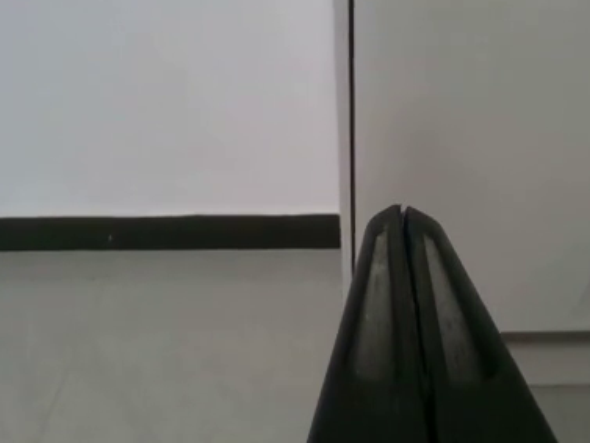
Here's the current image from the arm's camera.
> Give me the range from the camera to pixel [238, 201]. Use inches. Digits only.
31.2
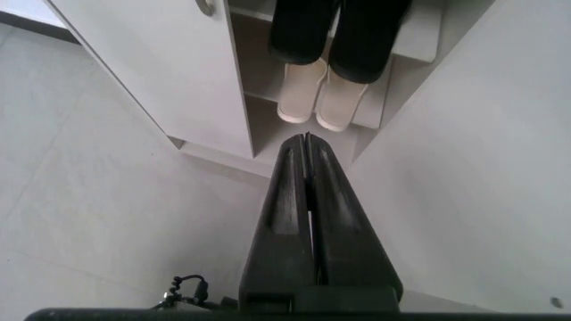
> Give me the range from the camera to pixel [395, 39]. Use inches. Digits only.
15.1
